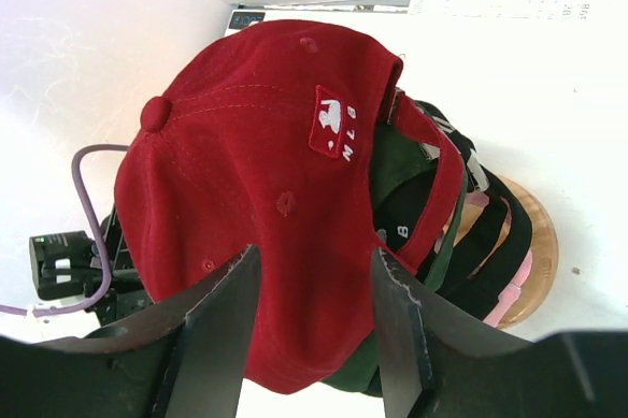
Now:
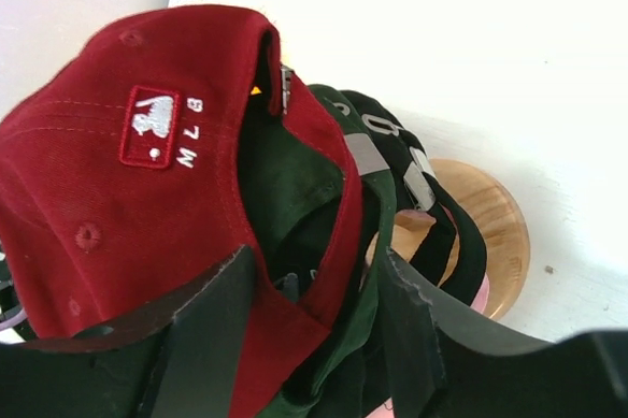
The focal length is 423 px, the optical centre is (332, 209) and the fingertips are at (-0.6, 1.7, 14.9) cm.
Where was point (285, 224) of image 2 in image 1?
[383, 189]
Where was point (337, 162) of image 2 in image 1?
[426, 148]
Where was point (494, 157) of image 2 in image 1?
[526, 170]
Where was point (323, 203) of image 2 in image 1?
[411, 176]
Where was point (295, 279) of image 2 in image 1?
[384, 234]
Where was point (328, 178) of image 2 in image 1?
[415, 158]
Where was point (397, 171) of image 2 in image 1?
[464, 159]
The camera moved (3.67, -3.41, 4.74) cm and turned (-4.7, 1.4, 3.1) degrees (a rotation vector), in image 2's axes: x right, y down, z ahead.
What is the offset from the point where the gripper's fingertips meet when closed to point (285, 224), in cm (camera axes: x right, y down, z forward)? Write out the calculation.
Same point in image 1: (383, 189)
Lens distortion: small
Corrected for the turn = (383, 189) rotated by (4.7, -1.4, -3.1) degrees = (371, 152)
Parallax in x = 371 - 285 = 86 px
Pixels from centre = 371 - 332 = 39 px
Depth = (focal length * move right - pixels from centre * move ahead) / parallax = (423 * 3.67 - 39 * 4.74) / 86 = (1552.41 - 184.86) / 86 = 1367.55 / 86 = 15.9 cm
Right of the camera = (x - centre x) * depth / focal length = (285 - 332) * 15.9 / 423 = -1.8 cm
Down from the camera = (y - centre y) * depth / focal length = (224 - 209) * 15.9 / 423 = 0.6 cm
From the fingertips = (right, down, depth) - fingertips = (-1.8, 0.6, 15.9) - (-0.6, 1.7, 14.9) = (-1.2, -1.1, 1.0) cm
Between the fingers? maybe
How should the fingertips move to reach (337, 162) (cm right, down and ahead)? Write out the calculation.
Same point in image 1: (426, 148)
Lens distortion: small
Corrected for the turn = (426, 148) rotated by (4.7, -1.4, -3.1) degrees = (412, 108)
Parallax in x = 412 - 337 = 75 px
Pixels from centre = 412 - 332 = 80 px
Depth = (focal length * move right - pixels from centre * move ahead) / parallax = (423 * 3.67 - 80 * 4.74) / 75 = (1552.41 - 379.2) / 75 = 1173.21 / 75 = 15.6 cm
Right of the camera = (x - centre x) * depth / focal length = (337 - 332) * 15.6 / 423 = 0.2 cm
Down from the camera = (y - centre y) * depth / focal length = (162 - 209) * 15.6 / 423 = -1.7 cm
From the fingertips = (right, down, depth) - fingertips = (0.2, -1.7, 15.6) - (-0.6, 1.7, 14.9) = (0.8, -3.4, 0.7) cm
Between the fingers? no
